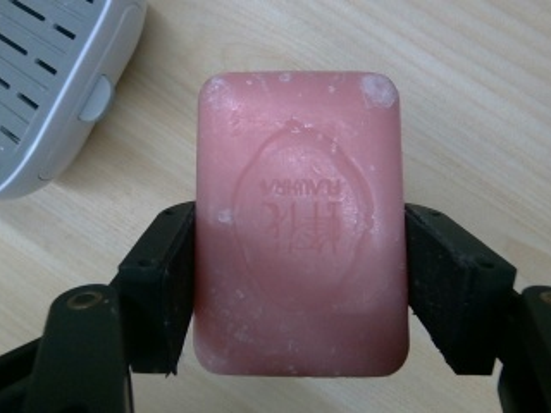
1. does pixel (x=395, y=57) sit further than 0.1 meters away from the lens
yep
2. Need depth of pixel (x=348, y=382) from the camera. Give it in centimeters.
19.6 centimeters
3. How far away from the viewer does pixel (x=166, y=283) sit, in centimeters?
7.0 centimeters
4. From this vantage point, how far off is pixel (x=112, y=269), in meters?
0.198 meters
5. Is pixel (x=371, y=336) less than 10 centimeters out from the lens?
yep
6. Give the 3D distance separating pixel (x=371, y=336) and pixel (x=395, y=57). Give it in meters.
0.147 meters
